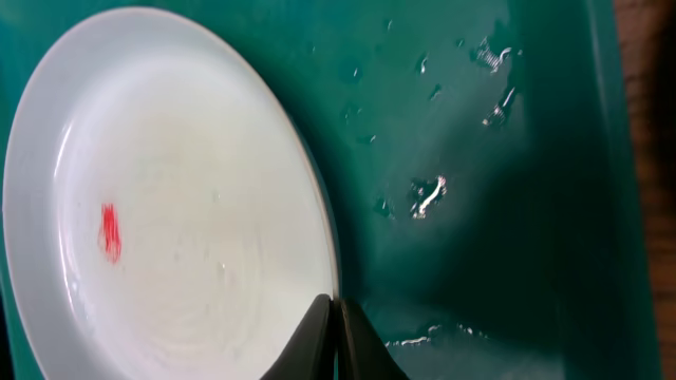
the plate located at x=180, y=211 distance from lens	5.7 inches
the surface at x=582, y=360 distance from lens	3.5 inches
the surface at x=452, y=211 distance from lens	3.9 inches
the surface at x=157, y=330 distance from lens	6.1 inches
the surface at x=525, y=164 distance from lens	3.6 inches
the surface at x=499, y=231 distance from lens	3.7 inches
